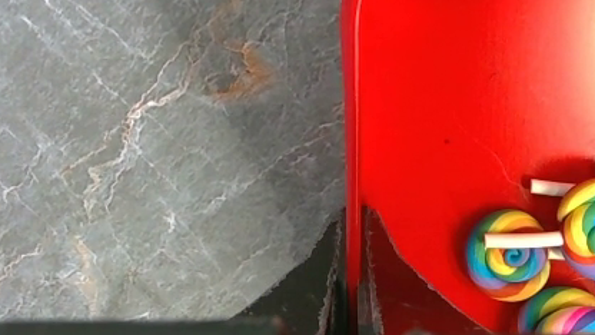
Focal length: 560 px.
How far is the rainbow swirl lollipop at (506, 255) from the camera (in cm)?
15.7
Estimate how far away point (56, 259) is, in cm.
16.3
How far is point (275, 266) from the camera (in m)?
0.161
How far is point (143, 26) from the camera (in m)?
0.144
